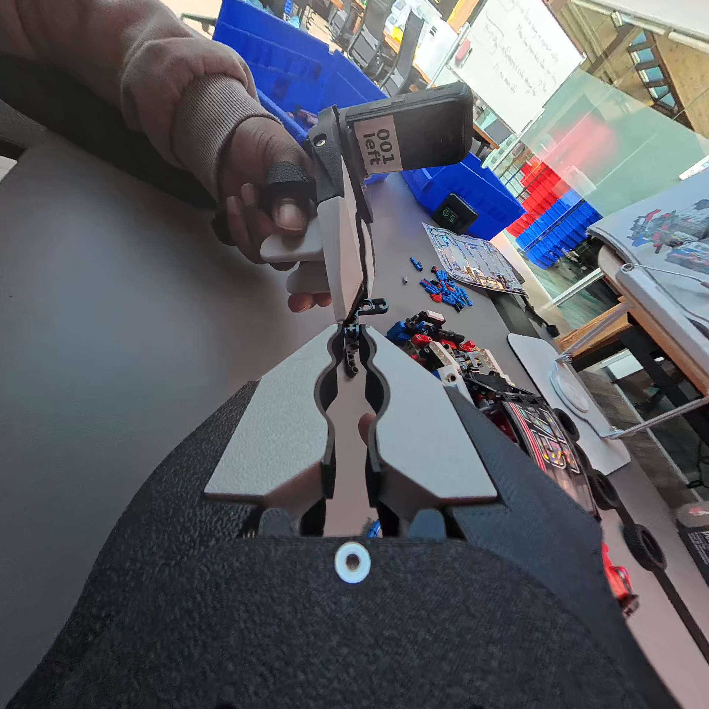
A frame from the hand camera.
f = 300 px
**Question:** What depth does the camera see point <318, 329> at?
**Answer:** 10.3 inches.

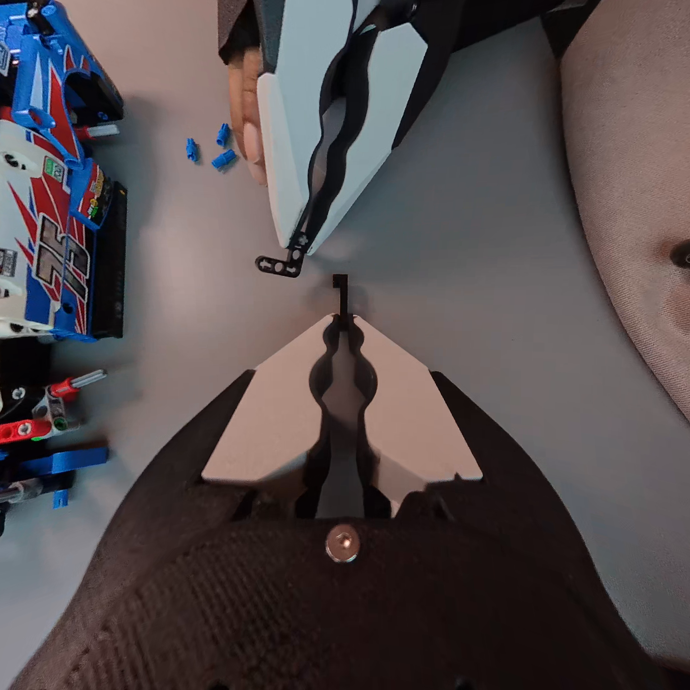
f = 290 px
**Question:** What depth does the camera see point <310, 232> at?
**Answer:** 5.8 inches.

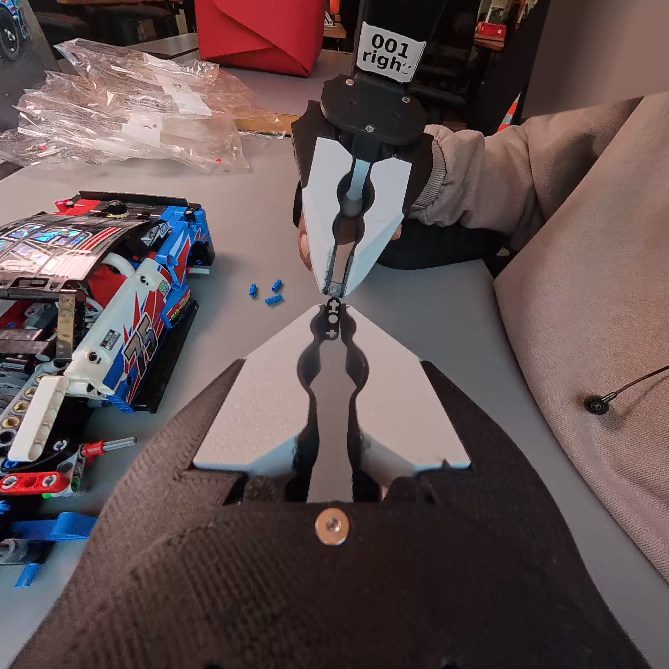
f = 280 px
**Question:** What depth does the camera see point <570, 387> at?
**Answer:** 7.4 inches.

